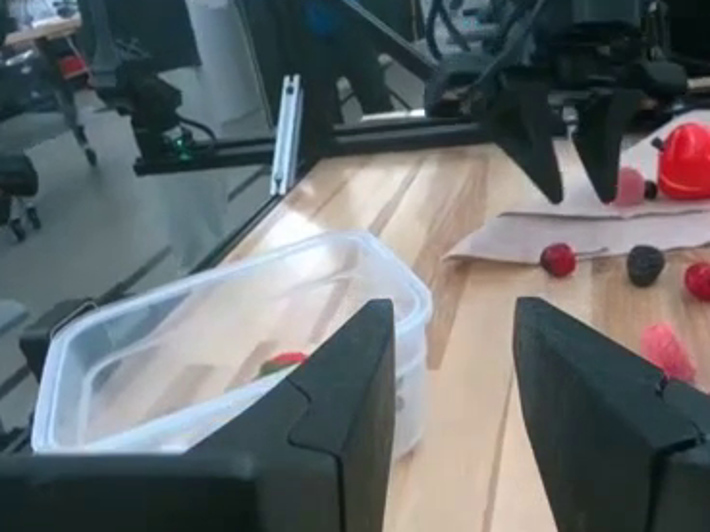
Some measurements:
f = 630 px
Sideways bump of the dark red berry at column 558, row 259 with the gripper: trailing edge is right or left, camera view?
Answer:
Left.
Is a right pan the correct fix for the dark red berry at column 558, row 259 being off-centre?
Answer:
Yes.
